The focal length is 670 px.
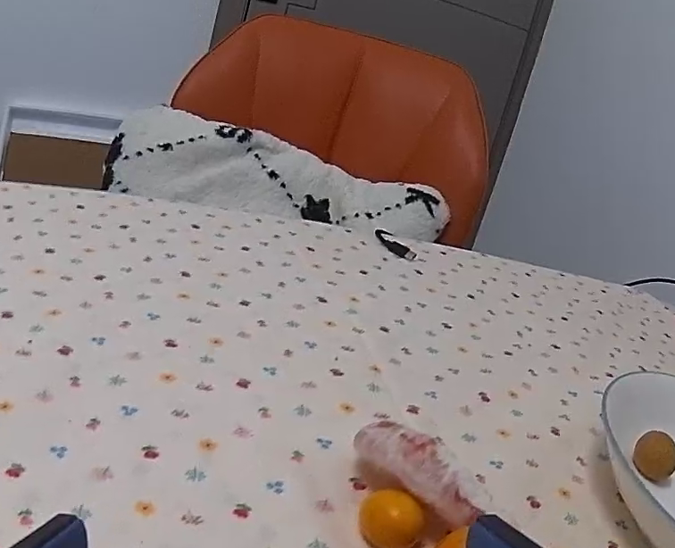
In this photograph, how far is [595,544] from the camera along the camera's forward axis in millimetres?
275

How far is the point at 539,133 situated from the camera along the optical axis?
175.6 cm

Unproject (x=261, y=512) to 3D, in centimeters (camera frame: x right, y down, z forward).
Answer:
(-2.9, 9.1, 24.2)

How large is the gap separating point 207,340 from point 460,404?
141mm

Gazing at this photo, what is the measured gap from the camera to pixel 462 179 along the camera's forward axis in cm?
92.6

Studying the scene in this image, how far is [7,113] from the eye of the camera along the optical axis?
1.510 meters

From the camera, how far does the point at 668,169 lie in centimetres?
127.9

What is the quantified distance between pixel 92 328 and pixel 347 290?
0.186 metres

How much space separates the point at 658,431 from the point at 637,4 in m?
1.416

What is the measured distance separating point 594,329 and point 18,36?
1.526 meters

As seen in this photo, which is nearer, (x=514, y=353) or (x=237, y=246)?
(x=514, y=353)

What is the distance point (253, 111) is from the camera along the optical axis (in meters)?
0.982

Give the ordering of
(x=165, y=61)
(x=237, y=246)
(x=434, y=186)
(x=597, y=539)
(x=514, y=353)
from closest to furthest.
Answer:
1. (x=597, y=539)
2. (x=514, y=353)
3. (x=237, y=246)
4. (x=434, y=186)
5. (x=165, y=61)

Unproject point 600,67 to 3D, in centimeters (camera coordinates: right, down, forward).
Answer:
(65.9, -53.1, 152.3)

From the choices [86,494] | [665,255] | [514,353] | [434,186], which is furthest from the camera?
[665,255]

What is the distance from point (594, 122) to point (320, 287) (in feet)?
4.342

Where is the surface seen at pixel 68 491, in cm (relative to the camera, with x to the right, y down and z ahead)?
(-9.9, 7.8, 22.1)

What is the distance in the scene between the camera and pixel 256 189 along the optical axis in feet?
2.866

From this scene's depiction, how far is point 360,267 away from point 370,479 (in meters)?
0.245

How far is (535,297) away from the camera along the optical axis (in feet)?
1.825

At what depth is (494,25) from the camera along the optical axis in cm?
174.6

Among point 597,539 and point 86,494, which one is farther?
point 597,539

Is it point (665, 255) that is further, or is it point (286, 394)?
point (665, 255)
